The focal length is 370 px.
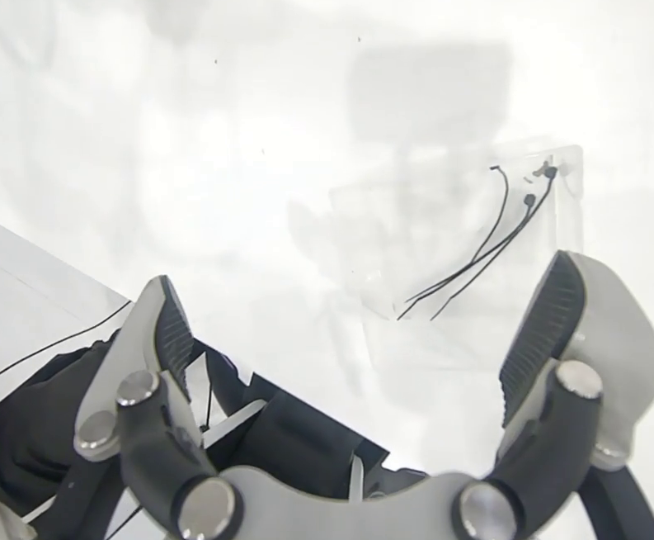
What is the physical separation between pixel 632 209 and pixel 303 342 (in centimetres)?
19.0

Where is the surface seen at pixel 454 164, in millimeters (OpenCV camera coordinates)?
(60, -50, 166)

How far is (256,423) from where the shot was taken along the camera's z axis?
0.593m

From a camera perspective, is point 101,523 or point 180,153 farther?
point 180,153

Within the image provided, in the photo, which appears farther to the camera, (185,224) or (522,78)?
(185,224)

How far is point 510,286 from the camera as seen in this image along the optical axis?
0.588ft

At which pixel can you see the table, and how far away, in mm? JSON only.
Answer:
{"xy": [286, 50], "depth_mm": 173}

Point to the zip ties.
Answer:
(481, 259)

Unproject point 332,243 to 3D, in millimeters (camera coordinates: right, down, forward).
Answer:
(4, -15, 207)

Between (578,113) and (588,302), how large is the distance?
104 millimetres

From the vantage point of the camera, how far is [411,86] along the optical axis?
0.158m

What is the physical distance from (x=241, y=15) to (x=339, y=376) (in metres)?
0.212

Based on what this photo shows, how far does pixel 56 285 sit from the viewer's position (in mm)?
1543

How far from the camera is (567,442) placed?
0.065 meters

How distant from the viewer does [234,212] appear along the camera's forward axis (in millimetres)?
224

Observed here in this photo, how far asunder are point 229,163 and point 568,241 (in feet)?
0.591

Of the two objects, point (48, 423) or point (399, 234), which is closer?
point (399, 234)

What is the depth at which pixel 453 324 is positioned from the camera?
200 mm

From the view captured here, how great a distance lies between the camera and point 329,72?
0.556 ft
